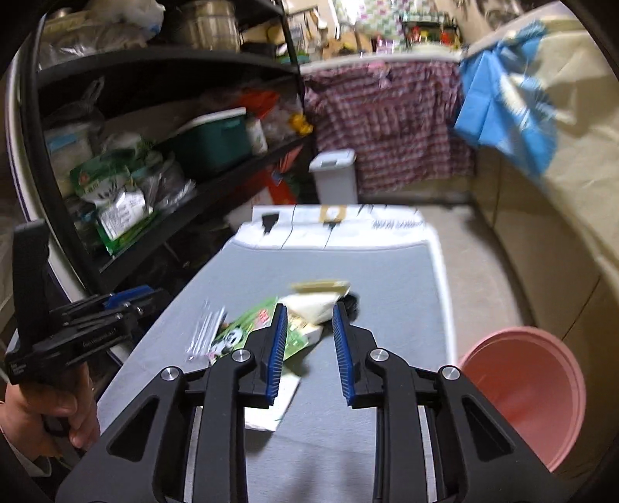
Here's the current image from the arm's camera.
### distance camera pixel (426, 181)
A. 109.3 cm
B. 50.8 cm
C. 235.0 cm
A

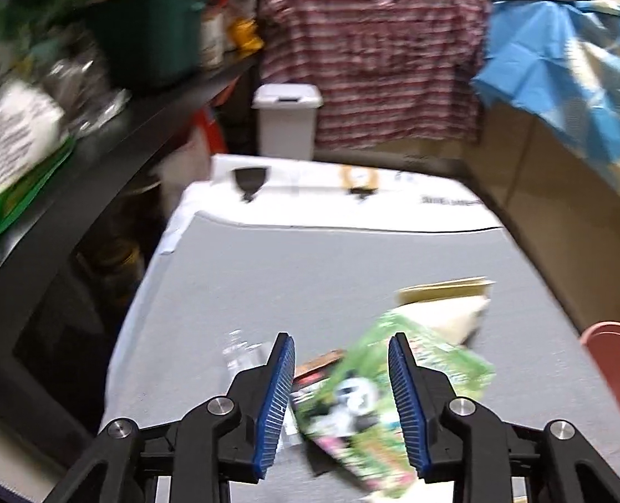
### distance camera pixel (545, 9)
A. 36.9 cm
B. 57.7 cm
B

